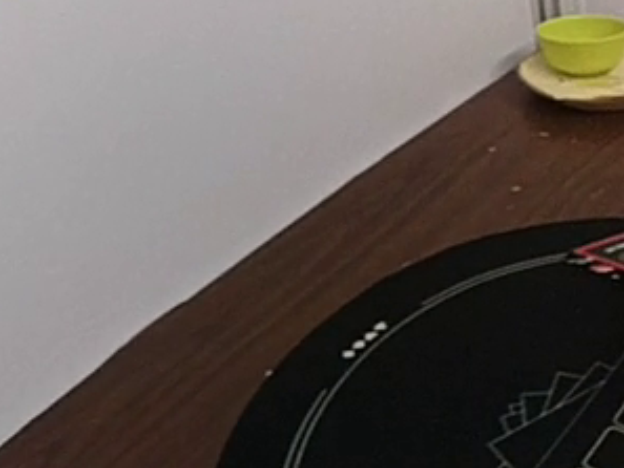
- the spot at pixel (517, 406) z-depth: 39.4cm
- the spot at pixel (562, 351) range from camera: 42.4cm
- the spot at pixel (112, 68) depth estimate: 51.4cm
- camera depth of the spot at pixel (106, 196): 53.2cm
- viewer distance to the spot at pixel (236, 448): 42.5cm
